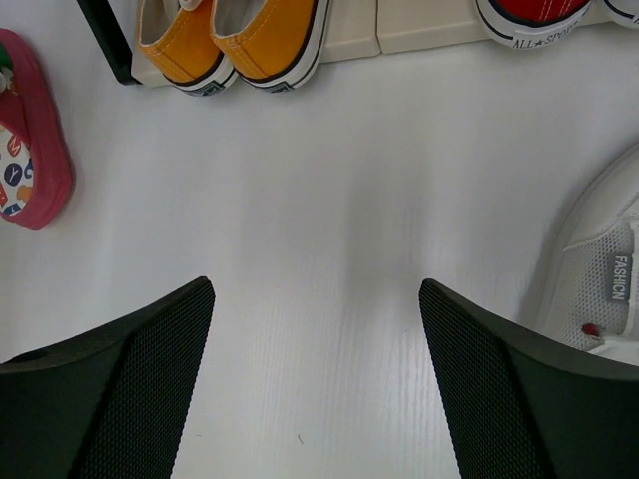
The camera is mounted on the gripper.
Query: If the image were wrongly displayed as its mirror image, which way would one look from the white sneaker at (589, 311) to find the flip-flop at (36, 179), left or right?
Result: right
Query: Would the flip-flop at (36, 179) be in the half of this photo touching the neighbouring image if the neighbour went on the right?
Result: no
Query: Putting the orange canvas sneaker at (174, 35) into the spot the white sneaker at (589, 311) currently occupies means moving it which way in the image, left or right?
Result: right
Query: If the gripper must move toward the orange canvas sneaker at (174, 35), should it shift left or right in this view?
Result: left
